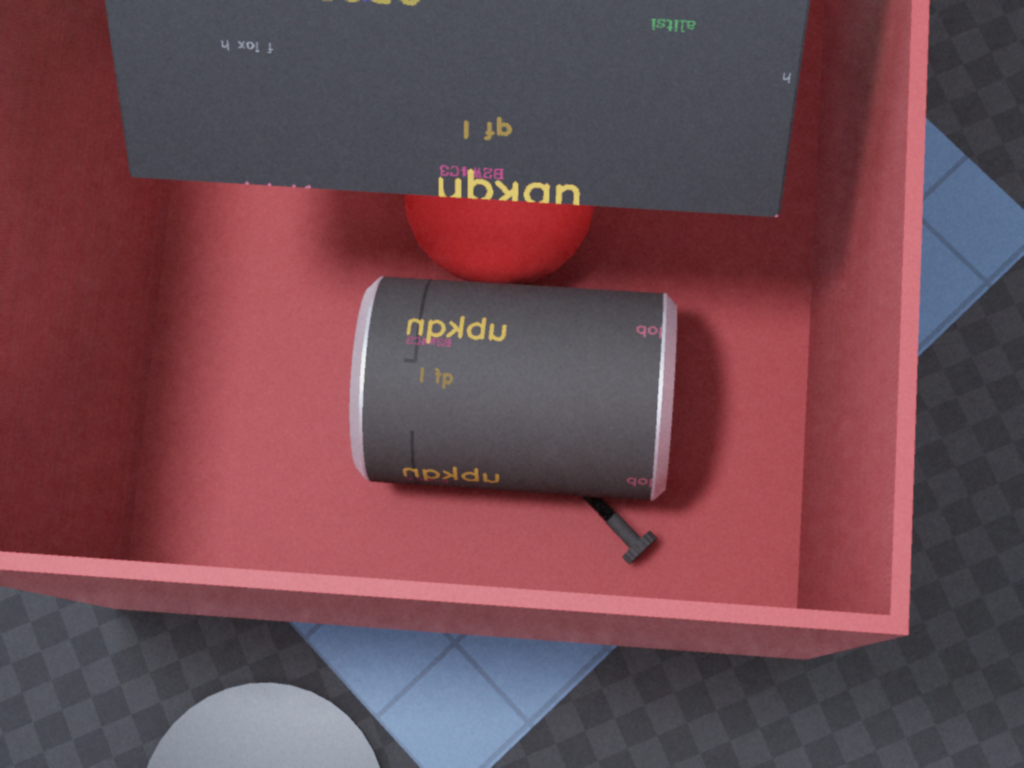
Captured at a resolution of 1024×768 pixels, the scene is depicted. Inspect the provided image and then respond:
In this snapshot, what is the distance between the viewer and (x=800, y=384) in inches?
25.73

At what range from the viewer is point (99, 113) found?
586 mm

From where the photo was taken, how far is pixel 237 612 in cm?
60.0

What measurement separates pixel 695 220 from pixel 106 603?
0.262 meters

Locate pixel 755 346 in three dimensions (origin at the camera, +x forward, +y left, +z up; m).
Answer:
(0.657, -0.092, 0.014)

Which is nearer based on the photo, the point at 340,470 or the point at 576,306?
the point at 576,306

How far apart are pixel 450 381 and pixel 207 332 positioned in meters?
0.130

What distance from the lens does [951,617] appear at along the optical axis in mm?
638

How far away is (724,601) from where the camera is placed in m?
0.640

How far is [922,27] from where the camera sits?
450 millimetres

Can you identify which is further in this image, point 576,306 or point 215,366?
point 215,366

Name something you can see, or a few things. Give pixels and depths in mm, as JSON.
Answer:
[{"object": "bolt", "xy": [622, 529], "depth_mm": 637}]

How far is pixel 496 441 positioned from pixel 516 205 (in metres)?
0.082

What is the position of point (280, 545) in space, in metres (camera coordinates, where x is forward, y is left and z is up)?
(0.653, 0.087, -0.061)

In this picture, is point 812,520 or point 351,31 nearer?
point 351,31

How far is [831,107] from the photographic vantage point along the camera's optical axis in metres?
0.629

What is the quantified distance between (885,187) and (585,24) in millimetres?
96

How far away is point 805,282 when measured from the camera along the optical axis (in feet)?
2.167
